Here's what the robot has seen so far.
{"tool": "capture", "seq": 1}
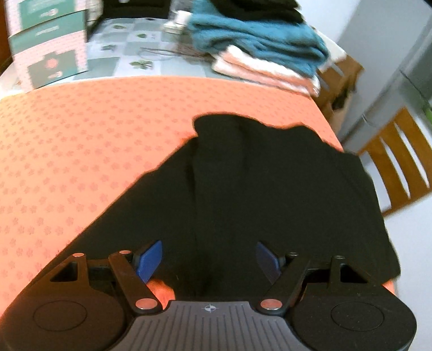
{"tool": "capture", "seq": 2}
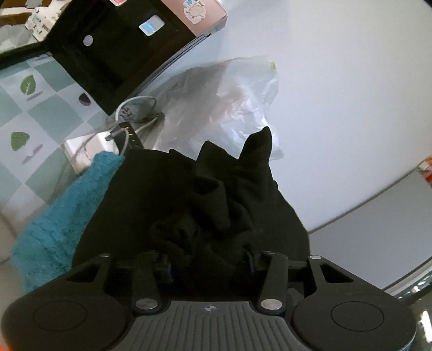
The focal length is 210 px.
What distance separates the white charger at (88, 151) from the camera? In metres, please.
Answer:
0.290
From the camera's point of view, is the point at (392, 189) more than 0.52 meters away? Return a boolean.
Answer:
true
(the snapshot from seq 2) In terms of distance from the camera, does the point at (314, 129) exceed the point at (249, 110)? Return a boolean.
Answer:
true
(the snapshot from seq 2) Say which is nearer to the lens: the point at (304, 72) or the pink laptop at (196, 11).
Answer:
pink laptop at (196, 11)
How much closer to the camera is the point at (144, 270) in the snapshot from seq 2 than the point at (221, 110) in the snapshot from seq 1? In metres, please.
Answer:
0.303
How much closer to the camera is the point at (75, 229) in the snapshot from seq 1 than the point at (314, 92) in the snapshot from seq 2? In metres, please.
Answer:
0.464
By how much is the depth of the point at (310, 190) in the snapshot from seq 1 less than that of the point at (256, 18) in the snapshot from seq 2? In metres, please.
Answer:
0.216
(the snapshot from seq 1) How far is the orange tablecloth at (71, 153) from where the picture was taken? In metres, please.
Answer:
0.258
